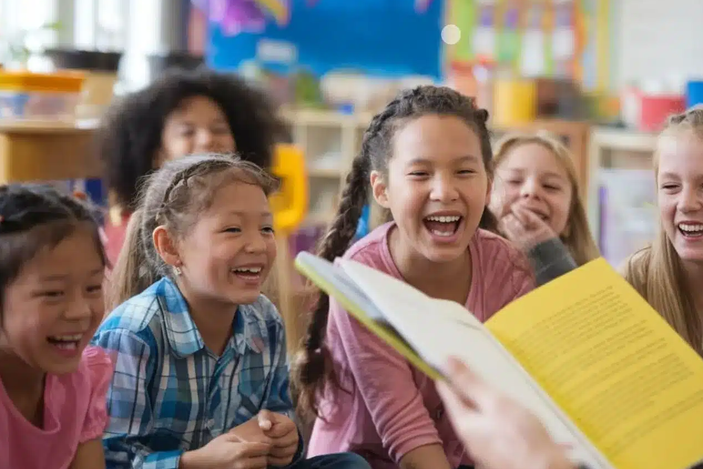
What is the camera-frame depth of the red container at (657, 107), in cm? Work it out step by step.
Opposite edges: (622, 107), (685, 107)
Real size across the line of sight ≈ 25.9 cm
Size in pixels = 685 - 622 = 63 px
Focal length ≈ 1130 px
Depth = focal length × real size / size in pixels = 1130 × 25.9 / 63 = 464.6 cm
